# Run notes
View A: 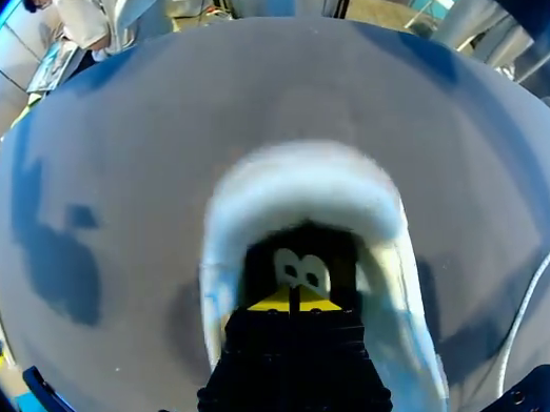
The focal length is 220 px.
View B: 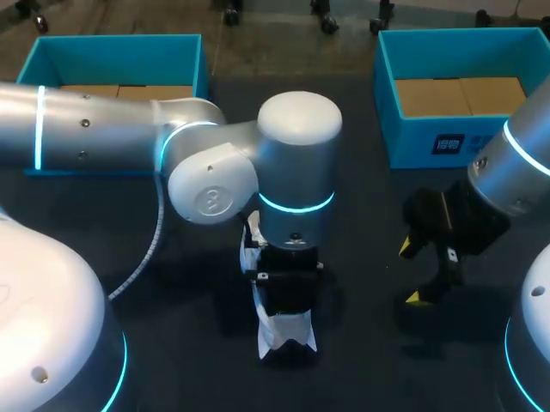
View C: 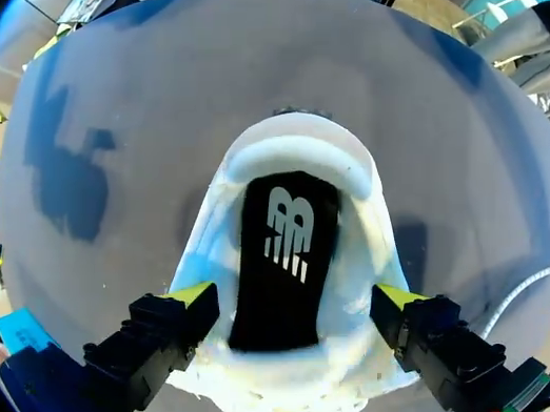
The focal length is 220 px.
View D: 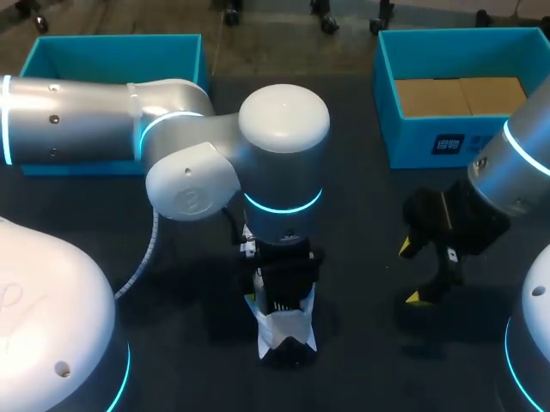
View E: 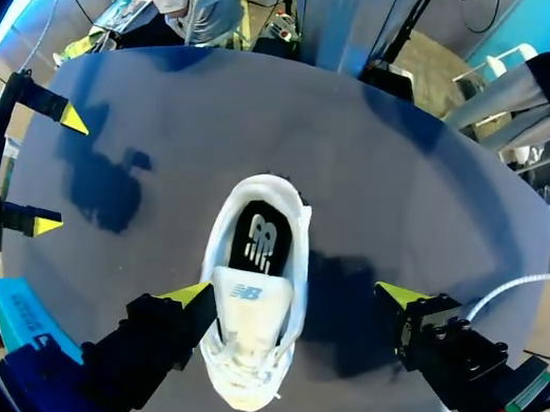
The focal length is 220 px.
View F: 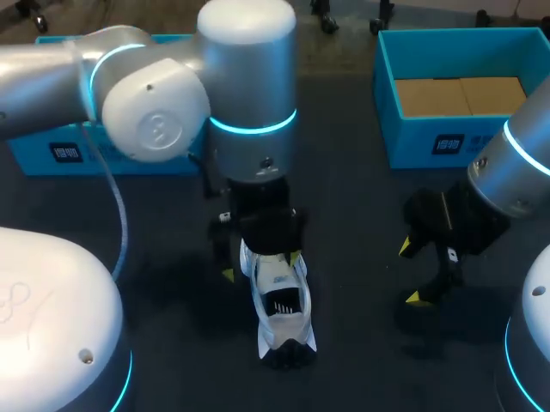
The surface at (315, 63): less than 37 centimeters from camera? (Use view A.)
yes
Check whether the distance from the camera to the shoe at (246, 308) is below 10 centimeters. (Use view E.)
no
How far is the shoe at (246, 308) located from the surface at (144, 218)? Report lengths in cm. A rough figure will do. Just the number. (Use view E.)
21
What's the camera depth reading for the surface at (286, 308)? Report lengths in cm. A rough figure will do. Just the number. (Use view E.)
17
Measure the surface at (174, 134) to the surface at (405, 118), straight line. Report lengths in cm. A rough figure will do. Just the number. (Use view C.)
21
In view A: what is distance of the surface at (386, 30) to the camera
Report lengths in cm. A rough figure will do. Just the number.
19
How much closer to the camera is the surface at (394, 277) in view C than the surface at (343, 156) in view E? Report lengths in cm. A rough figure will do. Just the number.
18
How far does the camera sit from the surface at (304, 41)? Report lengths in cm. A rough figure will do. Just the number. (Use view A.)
18
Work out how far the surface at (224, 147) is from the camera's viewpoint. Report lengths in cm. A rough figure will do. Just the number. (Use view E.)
29
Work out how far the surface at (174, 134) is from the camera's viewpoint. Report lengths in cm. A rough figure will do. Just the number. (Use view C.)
18
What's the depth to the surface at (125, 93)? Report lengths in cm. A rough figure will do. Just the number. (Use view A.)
19
